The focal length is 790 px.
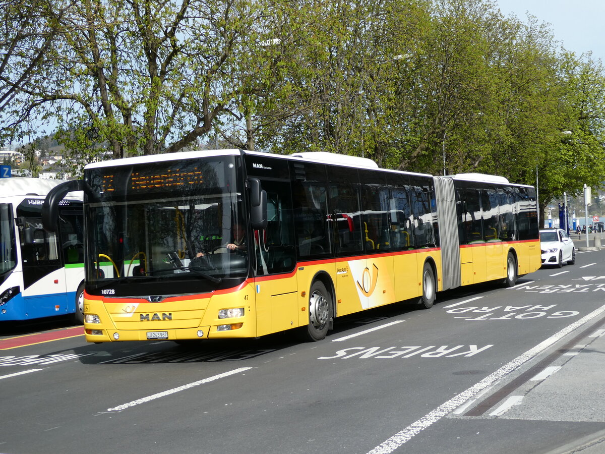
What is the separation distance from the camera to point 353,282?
13758 mm

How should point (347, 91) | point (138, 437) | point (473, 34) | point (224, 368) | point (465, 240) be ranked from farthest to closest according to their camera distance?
1. point (473, 34)
2. point (347, 91)
3. point (465, 240)
4. point (224, 368)
5. point (138, 437)

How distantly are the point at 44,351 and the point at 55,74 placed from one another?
405 inches

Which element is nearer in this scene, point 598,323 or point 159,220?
point 159,220

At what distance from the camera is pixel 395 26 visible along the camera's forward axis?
34625 millimetres

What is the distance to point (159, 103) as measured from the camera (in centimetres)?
2175

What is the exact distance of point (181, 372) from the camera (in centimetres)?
1003

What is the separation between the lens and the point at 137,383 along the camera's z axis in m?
9.31

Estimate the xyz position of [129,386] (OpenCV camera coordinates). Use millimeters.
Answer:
(-2009, 1851, 9148)

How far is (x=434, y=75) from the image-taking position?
40125 mm

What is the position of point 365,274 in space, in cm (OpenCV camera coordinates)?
(114, 87, 1428)

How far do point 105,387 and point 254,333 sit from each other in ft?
7.20

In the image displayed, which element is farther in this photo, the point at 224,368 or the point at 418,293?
the point at 418,293

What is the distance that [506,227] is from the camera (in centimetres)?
2323

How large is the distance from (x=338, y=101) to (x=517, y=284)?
32.6 ft

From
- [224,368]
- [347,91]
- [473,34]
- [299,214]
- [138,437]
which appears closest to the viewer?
[138,437]

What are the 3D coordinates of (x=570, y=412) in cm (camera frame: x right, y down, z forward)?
(226, 157, 664)

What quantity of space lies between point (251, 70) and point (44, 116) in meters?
6.11

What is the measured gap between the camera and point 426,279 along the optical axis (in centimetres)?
1789

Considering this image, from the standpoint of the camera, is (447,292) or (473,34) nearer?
(447,292)

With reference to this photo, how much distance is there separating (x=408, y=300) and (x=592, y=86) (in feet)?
175

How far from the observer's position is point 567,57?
2554 inches

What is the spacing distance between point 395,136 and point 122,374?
27.8 m
